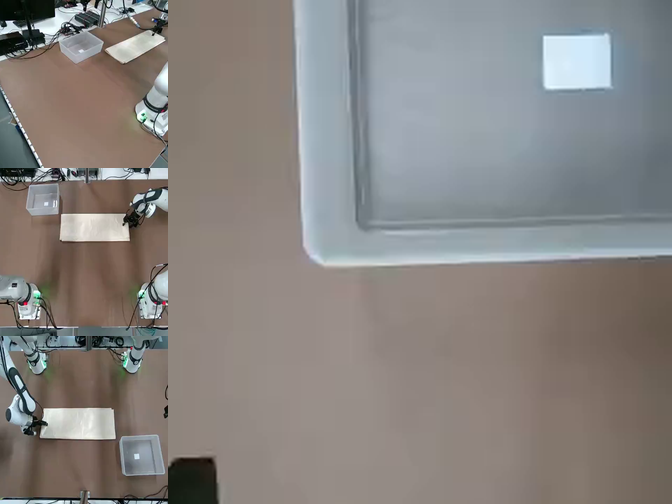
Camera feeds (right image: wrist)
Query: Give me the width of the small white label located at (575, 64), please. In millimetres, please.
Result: about 46 mm
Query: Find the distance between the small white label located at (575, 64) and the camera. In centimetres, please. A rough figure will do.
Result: about 56 cm
